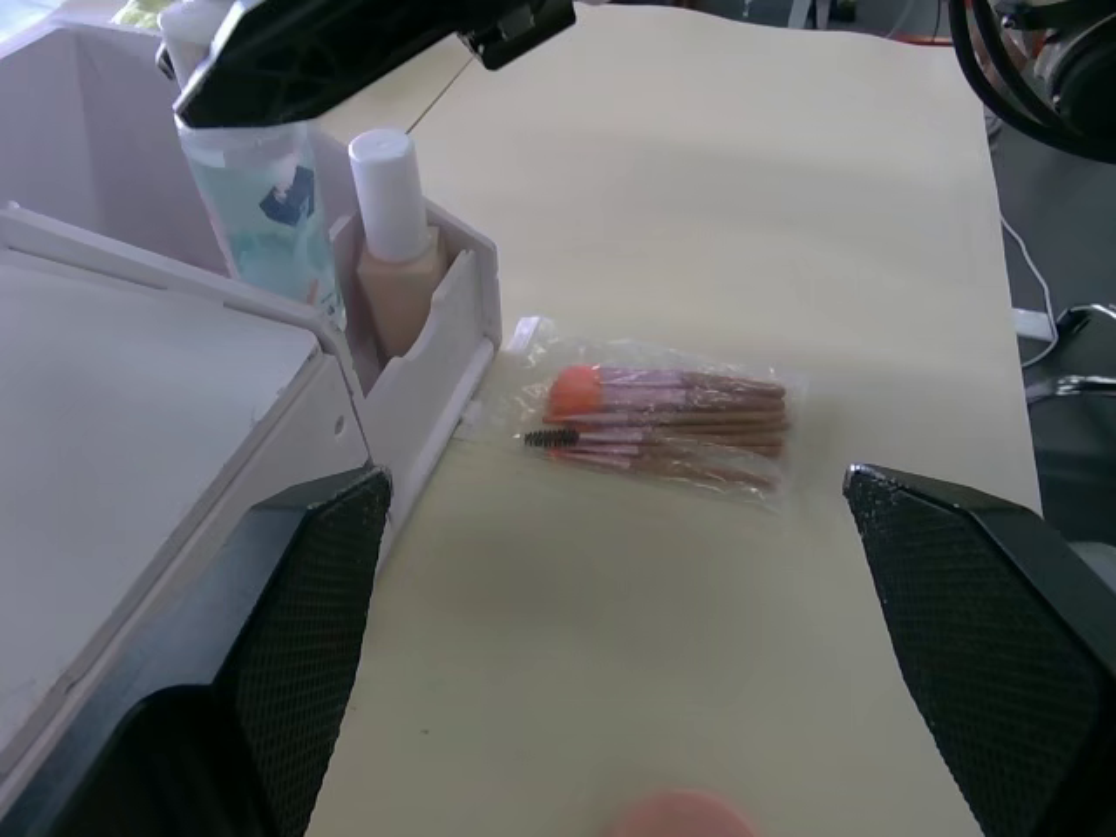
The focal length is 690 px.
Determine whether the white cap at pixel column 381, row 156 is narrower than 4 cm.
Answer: yes
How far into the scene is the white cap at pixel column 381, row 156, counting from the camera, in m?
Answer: Estimated at 0.241 m.
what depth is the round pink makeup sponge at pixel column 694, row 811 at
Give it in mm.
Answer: Maybe 214 mm.
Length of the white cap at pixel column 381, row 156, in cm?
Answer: I'd say 4.8 cm.
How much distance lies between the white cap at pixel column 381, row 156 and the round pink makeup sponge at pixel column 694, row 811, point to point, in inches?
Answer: It's about 9.6 in.
